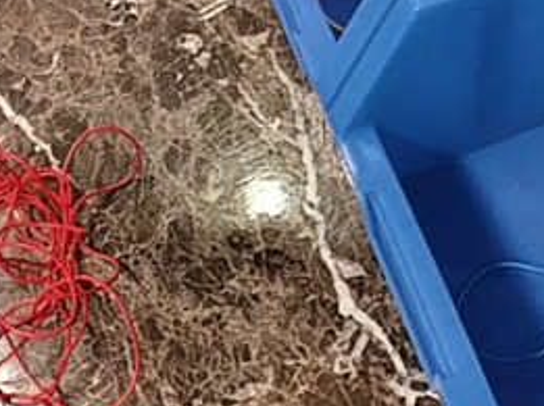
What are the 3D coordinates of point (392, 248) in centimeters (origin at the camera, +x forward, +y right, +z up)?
(25.6, 4.4, -1.7)

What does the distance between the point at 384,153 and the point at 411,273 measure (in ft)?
0.218

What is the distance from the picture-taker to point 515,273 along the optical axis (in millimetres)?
290

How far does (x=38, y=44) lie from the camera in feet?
1.323

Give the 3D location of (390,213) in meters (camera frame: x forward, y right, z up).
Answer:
(0.255, 0.043, -0.004)

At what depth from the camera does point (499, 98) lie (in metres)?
0.284

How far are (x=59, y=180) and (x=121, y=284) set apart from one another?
0.229ft

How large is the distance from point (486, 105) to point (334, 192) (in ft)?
0.265

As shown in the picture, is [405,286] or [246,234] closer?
[405,286]

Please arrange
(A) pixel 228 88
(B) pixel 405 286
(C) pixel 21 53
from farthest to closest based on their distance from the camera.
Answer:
(C) pixel 21 53, (A) pixel 228 88, (B) pixel 405 286

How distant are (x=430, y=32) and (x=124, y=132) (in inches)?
7.22

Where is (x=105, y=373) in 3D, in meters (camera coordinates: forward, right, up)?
(0.308, -0.075, -0.076)

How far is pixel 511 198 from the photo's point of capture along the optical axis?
11.96 inches

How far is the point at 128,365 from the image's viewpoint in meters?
0.308

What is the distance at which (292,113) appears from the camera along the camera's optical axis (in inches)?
13.71

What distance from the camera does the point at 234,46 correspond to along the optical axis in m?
0.373

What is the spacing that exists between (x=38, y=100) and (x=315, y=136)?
160mm

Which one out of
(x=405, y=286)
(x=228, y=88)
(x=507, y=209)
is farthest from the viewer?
(x=228, y=88)

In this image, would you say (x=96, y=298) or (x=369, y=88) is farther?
(x=96, y=298)

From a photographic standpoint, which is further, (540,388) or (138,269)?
(138,269)

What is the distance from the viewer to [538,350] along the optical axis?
0.273 metres

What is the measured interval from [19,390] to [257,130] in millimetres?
169

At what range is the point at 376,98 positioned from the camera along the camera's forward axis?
260 mm
